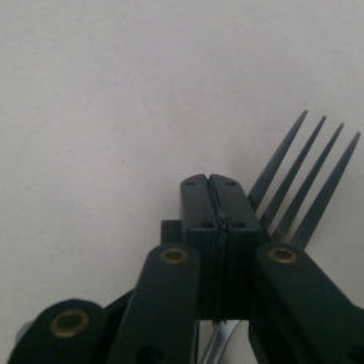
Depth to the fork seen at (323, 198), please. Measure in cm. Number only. 11.7
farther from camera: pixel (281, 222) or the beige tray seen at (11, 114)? beige tray seen at (11, 114)
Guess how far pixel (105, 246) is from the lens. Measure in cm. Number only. 11.4
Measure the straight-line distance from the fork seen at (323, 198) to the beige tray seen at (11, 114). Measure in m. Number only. 0.123
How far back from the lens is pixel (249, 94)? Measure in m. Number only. 0.128
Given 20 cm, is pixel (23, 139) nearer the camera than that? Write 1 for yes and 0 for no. 1
